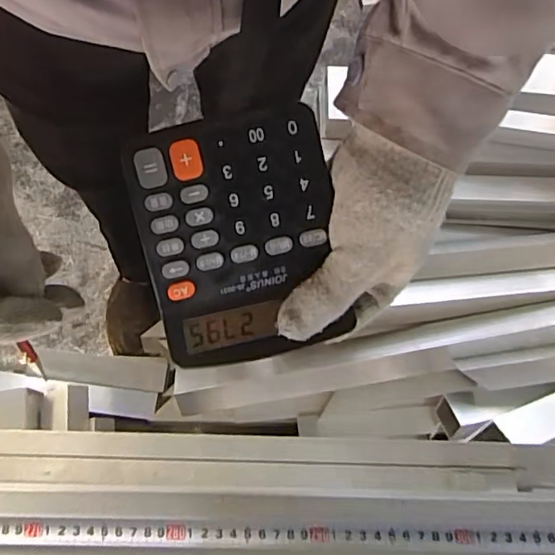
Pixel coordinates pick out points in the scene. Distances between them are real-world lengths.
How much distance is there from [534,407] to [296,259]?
53.1 cm

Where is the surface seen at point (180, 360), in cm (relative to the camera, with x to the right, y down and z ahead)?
(-6.0, 5.0, 33.3)

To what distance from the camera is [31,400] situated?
887mm

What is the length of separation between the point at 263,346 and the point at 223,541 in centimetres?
15.5

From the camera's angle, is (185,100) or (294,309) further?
(185,100)

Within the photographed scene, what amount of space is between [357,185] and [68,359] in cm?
94.5

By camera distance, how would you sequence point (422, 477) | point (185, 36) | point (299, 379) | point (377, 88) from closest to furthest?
point (377, 88)
point (185, 36)
point (422, 477)
point (299, 379)

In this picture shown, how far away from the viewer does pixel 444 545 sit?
390mm

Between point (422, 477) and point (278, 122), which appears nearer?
point (278, 122)

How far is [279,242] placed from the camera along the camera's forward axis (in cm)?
33.1

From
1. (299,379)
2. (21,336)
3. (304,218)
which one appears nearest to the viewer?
(21,336)

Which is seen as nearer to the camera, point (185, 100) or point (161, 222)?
point (161, 222)

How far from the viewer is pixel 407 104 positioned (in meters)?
0.287

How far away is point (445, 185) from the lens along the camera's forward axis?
11.60 inches

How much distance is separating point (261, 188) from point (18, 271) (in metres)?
0.142

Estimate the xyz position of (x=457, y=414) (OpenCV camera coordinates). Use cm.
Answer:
(24.4, 18.5, 76.9)

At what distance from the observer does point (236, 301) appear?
1.115ft

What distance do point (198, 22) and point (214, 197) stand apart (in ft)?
0.442

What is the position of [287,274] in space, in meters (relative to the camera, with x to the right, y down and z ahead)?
(0.006, -0.002, 0.338)

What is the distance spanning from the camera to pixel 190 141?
0.313 meters

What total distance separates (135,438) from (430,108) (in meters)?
0.375

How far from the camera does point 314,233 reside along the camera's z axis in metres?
0.331

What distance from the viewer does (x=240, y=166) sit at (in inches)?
12.55
